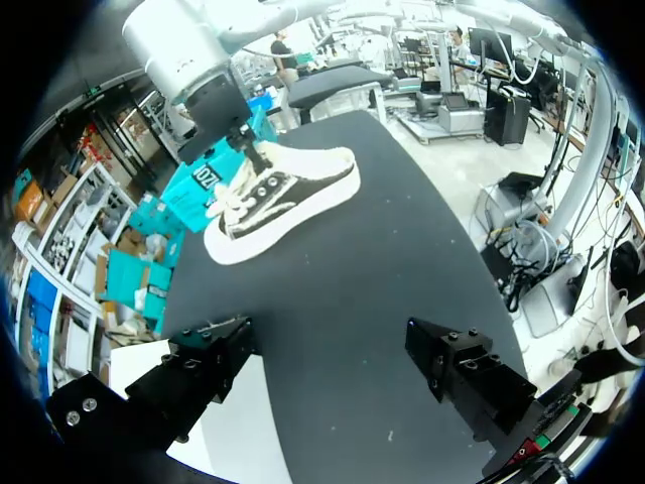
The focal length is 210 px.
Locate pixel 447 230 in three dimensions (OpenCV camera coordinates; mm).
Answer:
(202, -30, 322)

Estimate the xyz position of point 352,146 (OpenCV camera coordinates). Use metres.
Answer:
(0.065, -0.283, 0.545)

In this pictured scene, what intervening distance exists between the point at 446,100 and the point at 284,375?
7.083ft

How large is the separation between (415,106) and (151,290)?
2.975m

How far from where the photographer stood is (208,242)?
0.296 meters

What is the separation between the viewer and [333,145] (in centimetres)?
57.6

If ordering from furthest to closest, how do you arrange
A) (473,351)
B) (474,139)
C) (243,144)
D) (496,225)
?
(474,139) → (496,225) → (243,144) → (473,351)

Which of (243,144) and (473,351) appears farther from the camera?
(243,144)

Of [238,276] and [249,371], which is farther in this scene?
[238,276]

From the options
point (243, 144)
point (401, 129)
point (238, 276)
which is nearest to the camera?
point (243, 144)

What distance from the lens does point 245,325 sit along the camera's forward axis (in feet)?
0.310

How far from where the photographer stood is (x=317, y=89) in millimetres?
1159

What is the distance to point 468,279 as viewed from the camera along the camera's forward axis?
0.875 ft

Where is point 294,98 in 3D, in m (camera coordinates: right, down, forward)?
(-0.228, -1.002, 1.158)

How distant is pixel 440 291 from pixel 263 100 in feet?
5.175

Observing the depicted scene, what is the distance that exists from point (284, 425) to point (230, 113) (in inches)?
16.35

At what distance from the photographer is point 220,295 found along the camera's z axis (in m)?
0.384

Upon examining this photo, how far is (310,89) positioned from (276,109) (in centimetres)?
30.4

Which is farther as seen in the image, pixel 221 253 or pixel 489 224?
pixel 489 224

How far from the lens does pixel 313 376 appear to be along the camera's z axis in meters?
0.256

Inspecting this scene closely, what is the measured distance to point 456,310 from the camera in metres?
0.250

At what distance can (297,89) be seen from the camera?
1.354 meters

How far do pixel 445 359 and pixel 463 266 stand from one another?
0.268m
